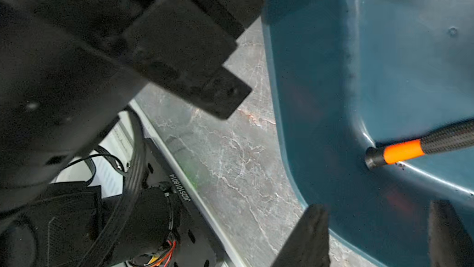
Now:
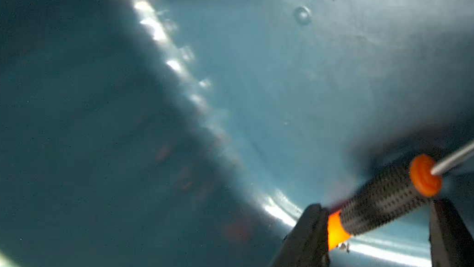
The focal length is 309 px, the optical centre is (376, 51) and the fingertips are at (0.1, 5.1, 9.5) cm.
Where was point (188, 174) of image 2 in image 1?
[334, 91]
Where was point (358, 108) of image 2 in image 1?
[453, 90]
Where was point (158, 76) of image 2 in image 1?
[342, 30]
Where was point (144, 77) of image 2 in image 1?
[338, 28]
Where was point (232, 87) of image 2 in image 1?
[381, 51]
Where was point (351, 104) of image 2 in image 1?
[450, 87]
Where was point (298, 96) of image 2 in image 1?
[423, 69]
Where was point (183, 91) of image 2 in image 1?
[349, 42]
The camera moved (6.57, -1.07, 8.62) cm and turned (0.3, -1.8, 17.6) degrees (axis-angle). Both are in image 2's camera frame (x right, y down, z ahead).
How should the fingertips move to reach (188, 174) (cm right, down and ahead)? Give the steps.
In image 1: (334, 91)
Lens distortion: small
Corrected for the turn = (334, 91) rotated by (-0.3, 1.8, -17.6) degrees = (358, 102)
Disparity in x = 358 − 188 = 170 px
Pixels from centre = 358 − 376 = -18 px
Depth = (focal length × move right − pixels from centre × move ahead) / disparity = (309 × 6.57 − (-18) × 8.62) / 170 = (2030.13 − (-155.16)) / 170 = 2185.29 / 170 = 12.9 cm
Right of the camera ≈ -7.9 cm
Down from the camera ≈ 4.8 cm
From the fingertips = (right, down, depth) − fingertips = (-7.9, 4.8, 12.9) − (0.1, 5.1, 9.5) = (-8.0, -0.3, 3.4) cm
Between the fingers? no
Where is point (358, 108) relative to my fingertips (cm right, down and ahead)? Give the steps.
In image 1: (453, 90)
Lens distortion: small
Corrected for the turn = (453, 90) rotated by (-0.3, 1.8, -17.6) degrees = (472, 65)
Disparity in x = 472 − 358 = 114 px
Pixels from centre = 472 − 376 = 96 px
Depth = (focal length × move right − pixels from centre × move ahead) / disparity = (309 × 6.57 − 96 × 8.62) / 114 = (2030.13 − 827.52) / 114 = 1202.61 / 114 = 10.5 cm
Right of the camera = (x − centre x) × depth / focal length = (358 − 376) × 10.5 / 309 = -0.6 cm
Down from the camera = (y − centre y) × depth / focal length = (108 − 51) × 10.5 / 309 = 1.9 cm
From the fingertips = (right, down, depth) − fingertips = (-0.6, 1.9, 10.5) − (0.1, 5.1, 9.5) = (-0.7, -3.2, 1.0) cm
Between the fingers? no
